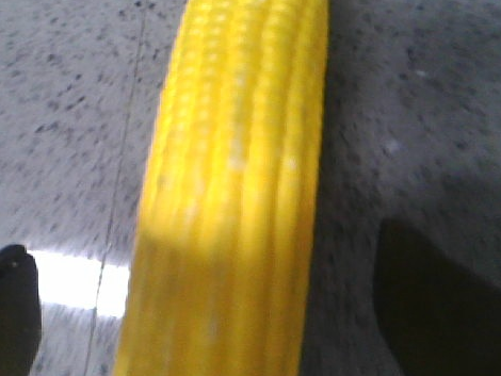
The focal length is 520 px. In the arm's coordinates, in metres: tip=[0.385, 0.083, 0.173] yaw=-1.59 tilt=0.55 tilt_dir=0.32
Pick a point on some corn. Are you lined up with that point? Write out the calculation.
Corn: at (211, 334)
Spot straight below the gripper: (219, 276)
Offset right in the image: about -0.002 m
Offset up in the image: about -0.013 m
Image right, in the arm's axes = (cos(yaw), sin(yaw)) = (cos(-1.59), sin(-1.59)) = (-0.019, -1.000)
Image up, in the arm's axes = (-sin(yaw), cos(yaw)) = (1.000, -0.019)
Move = offset right * image right + offset up * image up = -0.002 * (-0.019, -1.000) + (-0.013) * (1.000, -0.019) = (-0.013, 0.002) m
Goal = tip + move = (0.385, 0.083) + (-0.013, 0.002) = (0.372, 0.085) m
Distance to move = sqrt((-0.013)^2 + 0.002^2) = 0.013 m
Lined up (within 0.02 m)? 0.013 < 0.02, so yes
